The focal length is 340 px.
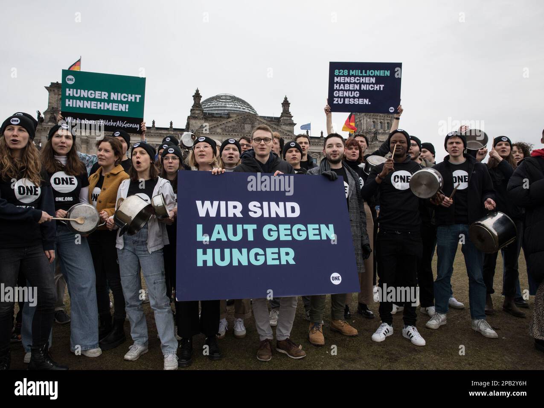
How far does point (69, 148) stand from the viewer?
14.2ft

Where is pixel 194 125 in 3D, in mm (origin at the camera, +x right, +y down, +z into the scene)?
(-14594, -14794, 63560)

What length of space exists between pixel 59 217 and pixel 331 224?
3.29m

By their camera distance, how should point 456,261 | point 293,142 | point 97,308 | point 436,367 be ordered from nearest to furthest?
point 436,367, point 97,308, point 293,142, point 456,261

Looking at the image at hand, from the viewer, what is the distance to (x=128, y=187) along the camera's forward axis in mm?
4141

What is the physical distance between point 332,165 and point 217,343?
3033mm

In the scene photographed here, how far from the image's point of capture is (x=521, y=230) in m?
6.20

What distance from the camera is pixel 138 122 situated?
23.4 feet

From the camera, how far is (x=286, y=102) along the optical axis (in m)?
70.6

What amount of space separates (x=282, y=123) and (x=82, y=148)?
3693 centimetres

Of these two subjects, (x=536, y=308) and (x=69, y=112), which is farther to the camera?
(x=69, y=112)

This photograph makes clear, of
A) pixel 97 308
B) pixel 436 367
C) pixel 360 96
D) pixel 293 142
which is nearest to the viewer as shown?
pixel 436 367

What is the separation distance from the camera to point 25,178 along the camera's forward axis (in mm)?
3718

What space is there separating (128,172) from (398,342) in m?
4.65

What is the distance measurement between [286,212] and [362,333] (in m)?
2.28

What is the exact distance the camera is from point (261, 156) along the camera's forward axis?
14.4 ft

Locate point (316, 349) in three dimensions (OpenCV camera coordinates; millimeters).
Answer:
(582, 1908, 4425)

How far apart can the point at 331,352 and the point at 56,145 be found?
4.35m

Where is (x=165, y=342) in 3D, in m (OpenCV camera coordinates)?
(-1.23, 1.60, 3.89)

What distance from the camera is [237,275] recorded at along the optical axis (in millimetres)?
3748

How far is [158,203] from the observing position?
3.82 m

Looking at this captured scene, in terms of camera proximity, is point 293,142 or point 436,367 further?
point 293,142

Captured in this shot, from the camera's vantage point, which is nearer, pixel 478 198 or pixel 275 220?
pixel 275 220
